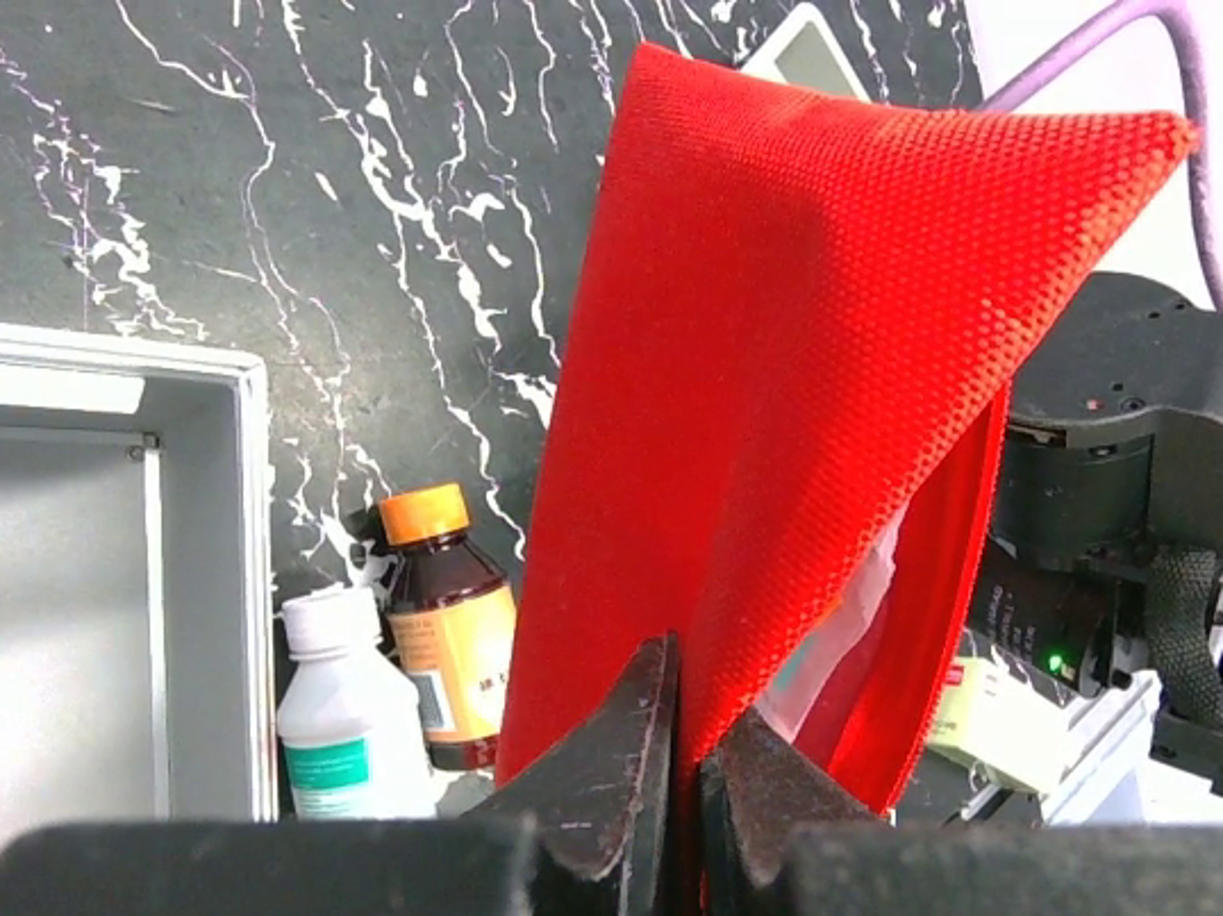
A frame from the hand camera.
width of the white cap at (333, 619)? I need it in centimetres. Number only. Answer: 3
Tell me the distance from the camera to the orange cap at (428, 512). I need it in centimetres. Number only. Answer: 30
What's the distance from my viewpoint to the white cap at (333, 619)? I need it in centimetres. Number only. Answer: 29
